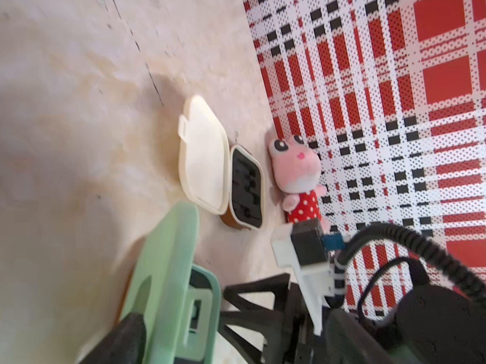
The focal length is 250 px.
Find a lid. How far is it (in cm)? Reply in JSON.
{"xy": [205, 144], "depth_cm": 27.1}
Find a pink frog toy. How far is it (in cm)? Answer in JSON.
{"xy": [296, 162], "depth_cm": 47.6}
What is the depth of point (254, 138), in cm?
46.0
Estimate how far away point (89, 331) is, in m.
0.169
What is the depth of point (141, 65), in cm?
24.7
